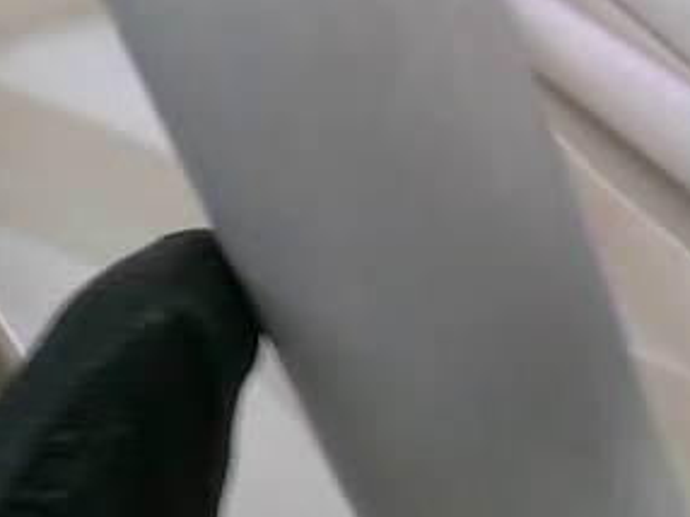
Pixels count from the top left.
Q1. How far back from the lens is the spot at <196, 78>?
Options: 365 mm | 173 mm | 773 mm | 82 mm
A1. 82 mm

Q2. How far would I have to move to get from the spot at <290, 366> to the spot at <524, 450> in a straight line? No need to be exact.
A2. 23 mm

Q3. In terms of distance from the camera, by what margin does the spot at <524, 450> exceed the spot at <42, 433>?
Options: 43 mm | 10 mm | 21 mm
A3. 21 mm

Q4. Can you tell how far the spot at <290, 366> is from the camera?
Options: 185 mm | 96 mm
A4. 96 mm

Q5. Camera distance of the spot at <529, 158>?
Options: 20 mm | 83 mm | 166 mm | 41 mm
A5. 83 mm

